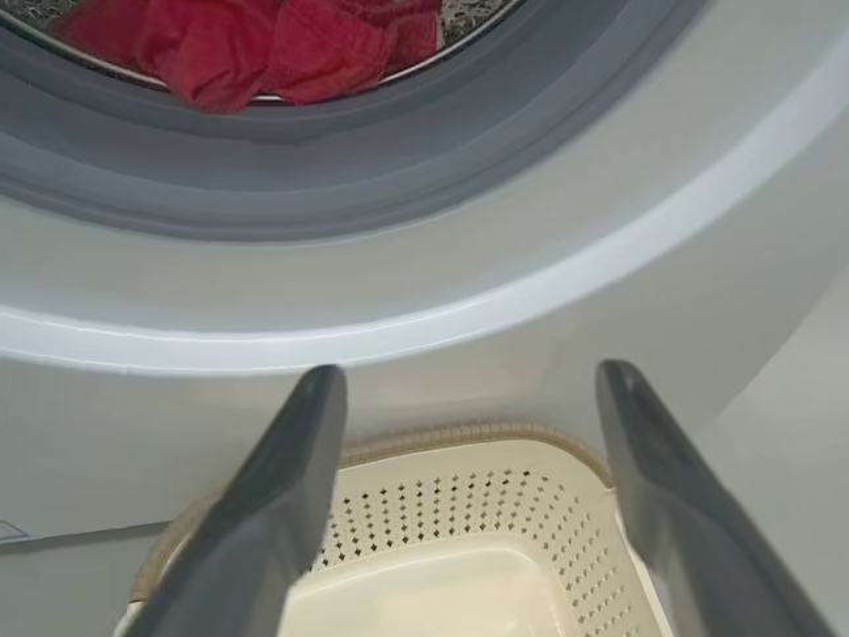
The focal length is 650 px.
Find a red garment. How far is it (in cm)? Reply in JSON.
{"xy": [360, 16], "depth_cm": 28.9}
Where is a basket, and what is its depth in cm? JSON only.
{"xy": [476, 635], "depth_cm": 43.1}
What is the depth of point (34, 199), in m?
0.229
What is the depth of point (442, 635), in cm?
43.0
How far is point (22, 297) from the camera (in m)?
0.268
